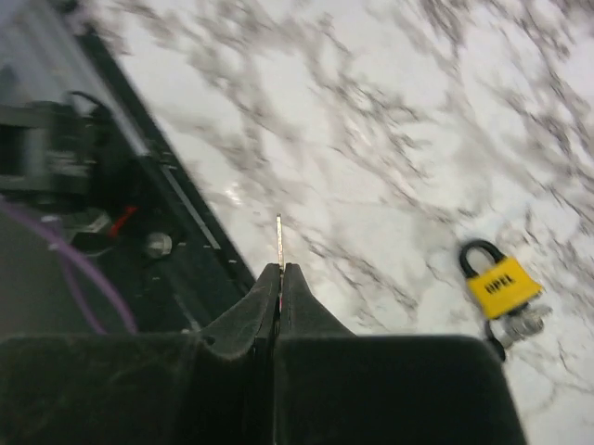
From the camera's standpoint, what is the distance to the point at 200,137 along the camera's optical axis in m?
0.402

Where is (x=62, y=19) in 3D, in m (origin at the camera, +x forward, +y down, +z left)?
(0.469, -0.267, 0.309)

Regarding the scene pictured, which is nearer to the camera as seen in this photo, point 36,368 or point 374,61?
point 36,368

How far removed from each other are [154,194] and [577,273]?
421 mm

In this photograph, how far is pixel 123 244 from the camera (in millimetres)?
416

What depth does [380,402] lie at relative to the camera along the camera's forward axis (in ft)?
0.099

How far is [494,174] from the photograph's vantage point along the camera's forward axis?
1.074ft

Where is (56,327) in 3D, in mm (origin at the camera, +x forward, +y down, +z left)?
(431, 124, 291)

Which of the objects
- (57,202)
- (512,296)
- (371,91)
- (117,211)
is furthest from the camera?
(117,211)

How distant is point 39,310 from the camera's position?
43.8 cm

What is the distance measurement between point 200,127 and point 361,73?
182 millimetres

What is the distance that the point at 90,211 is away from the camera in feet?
1.401

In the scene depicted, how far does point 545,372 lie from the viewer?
1.012 ft

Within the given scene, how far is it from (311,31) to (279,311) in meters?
0.361

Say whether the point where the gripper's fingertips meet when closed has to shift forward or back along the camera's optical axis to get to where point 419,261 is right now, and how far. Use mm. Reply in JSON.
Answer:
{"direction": "forward", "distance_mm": 189}

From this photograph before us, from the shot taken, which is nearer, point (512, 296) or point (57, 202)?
point (512, 296)

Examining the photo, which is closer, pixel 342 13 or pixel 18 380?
pixel 18 380

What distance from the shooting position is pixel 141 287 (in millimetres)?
406

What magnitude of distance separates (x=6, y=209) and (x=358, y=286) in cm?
45.0

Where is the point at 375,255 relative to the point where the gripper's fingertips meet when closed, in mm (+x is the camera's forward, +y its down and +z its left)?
(200, 10, -79)

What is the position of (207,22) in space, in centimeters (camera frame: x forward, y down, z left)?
(40.8, -22.8, 10.4)

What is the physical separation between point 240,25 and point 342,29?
114mm

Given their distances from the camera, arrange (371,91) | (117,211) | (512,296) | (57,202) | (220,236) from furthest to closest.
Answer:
1. (117,211)
2. (220,236)
3. (371,91)
4. (57,202)
5. (512,296)

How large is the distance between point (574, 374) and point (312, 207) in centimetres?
26.9

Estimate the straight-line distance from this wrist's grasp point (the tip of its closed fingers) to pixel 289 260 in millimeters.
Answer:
221

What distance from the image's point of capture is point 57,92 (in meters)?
0.457

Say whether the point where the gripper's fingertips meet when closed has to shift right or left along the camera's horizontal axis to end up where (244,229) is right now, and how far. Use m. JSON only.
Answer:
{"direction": "left", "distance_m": 0.051}
